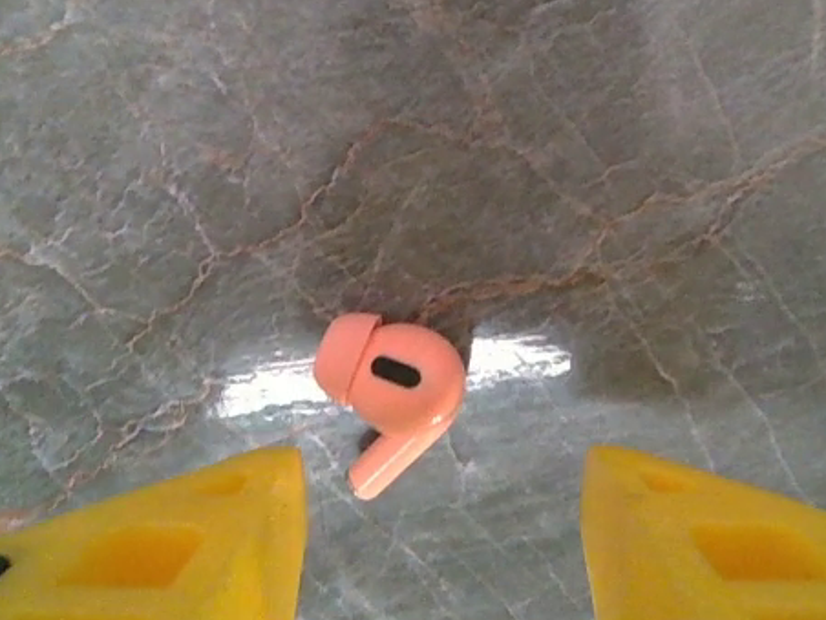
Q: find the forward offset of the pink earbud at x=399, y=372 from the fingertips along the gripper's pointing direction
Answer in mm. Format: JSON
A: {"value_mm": 8}
